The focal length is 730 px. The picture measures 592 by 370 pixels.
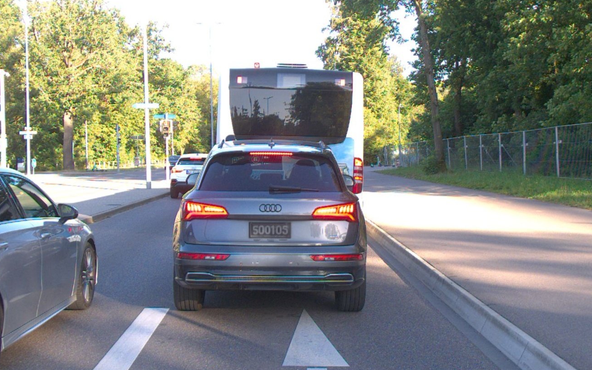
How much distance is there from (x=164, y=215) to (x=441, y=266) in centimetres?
1090

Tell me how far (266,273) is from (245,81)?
6.44 metres

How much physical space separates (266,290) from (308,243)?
0.56m

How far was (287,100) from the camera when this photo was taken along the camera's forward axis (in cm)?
1232

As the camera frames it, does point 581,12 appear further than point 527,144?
No

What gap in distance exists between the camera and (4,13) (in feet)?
258

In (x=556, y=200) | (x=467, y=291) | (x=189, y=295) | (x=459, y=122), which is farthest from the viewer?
(x=459, y=122)

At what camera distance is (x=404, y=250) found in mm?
11048

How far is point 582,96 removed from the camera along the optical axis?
86.6ft

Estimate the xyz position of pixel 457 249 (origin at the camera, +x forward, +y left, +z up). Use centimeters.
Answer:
(1053, -229, -87)

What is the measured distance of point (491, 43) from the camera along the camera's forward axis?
40.2 metres

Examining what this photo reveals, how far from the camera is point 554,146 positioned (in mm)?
27902

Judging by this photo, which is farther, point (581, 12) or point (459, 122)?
point (459, 122)

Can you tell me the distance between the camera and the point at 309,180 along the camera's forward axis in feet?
21.7

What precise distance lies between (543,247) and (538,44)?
21166 millimetres

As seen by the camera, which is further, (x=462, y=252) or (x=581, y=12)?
(x=581, y=12)

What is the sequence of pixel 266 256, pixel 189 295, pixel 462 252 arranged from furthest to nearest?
pixel 462 252 → pixel 189 295 → pixel 266 256

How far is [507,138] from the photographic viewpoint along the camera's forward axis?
39.3 m

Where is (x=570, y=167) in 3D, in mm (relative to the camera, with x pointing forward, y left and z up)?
(27737, -10355, 630)

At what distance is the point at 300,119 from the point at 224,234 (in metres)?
5.95

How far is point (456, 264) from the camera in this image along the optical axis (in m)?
9.22

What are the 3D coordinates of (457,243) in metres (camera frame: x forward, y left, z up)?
(11.17, -2.44, -0.84)

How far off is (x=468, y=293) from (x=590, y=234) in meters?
5.09
